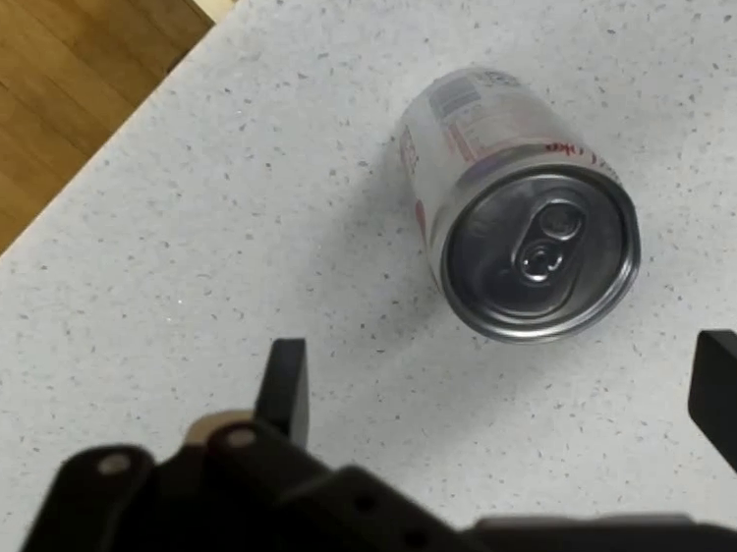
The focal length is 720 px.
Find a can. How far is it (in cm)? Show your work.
Location: (527, 218)
Endpoints: (420, 229), (614, 173)
Apparent span = sqrt((614 - 420)^2 + (229 - 173)^2) = 202 px
Real span: about 5.2 cm
Depth = focal length * real span / apparent span = 720 * 5.2 / 202 = 18.5 cm
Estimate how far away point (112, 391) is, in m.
0.330
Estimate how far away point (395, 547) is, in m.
0.085
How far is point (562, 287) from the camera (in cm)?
19.6
